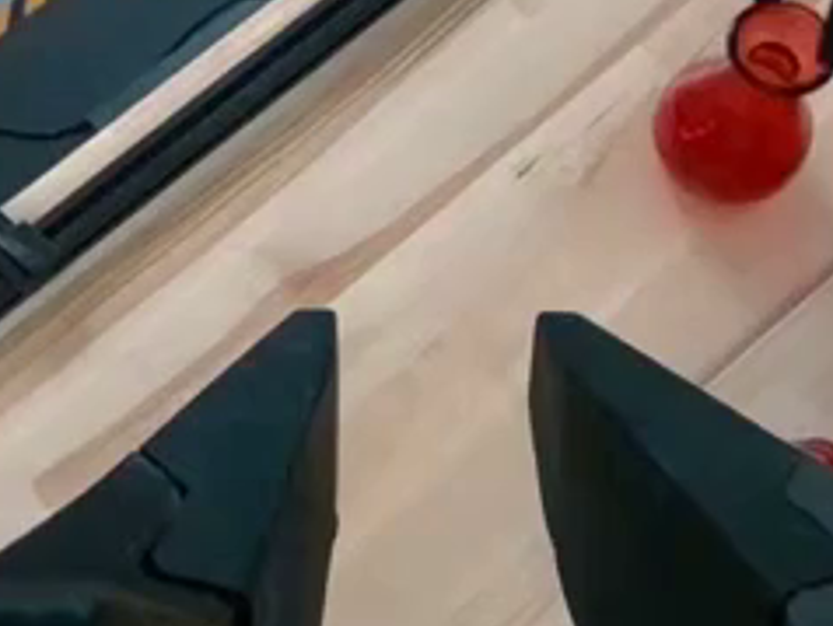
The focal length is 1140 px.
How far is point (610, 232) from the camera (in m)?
0.524
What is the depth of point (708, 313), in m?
0.506
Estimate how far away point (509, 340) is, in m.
0.507
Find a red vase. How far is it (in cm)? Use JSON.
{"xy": [733, 127], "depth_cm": 48.2}
